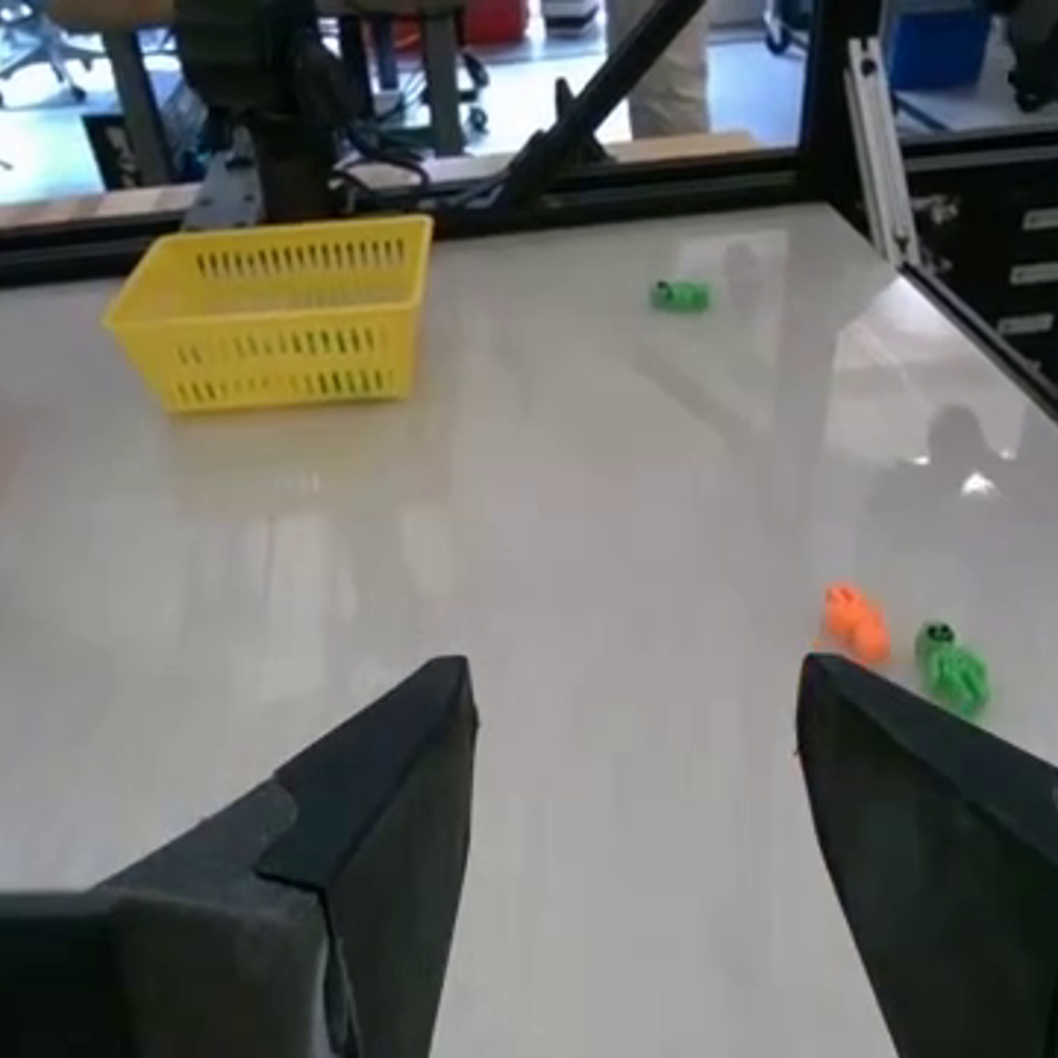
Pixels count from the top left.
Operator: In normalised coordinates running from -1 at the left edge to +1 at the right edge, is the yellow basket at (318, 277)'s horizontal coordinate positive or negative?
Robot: negative
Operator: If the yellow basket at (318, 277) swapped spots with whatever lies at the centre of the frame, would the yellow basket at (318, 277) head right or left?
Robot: right
